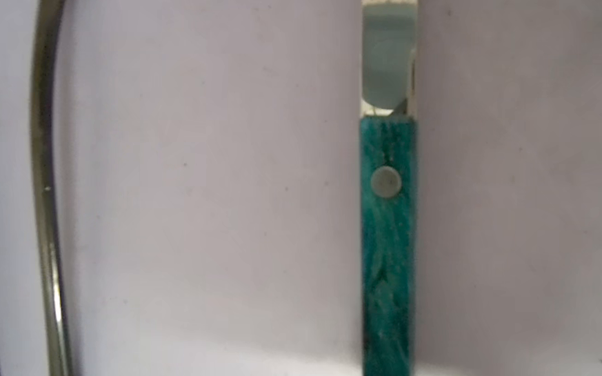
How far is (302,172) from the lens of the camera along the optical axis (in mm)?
109

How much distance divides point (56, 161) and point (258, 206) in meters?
0.053

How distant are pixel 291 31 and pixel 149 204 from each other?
5.3cm

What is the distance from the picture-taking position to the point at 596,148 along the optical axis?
0.086 meters

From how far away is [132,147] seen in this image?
122mm

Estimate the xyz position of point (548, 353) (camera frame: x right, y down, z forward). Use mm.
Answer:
(57, 36, 97)

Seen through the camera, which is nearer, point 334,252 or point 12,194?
point 334,252

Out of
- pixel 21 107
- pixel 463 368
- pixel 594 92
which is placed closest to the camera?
pixel 594 92

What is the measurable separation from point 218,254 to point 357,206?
0.037 m

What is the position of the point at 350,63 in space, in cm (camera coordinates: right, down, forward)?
(1.2, -2.5, 10.0)

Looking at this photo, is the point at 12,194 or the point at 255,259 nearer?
the point at 255,259

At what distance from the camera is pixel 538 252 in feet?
0.308

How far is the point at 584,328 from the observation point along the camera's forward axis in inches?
3.66

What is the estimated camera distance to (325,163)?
107mm

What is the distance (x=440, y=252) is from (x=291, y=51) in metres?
0.053

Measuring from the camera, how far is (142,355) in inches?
5.27

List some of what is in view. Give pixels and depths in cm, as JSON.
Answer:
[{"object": "teal fork", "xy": [387, 254], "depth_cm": 9.6}]

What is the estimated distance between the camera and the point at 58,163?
130 mm
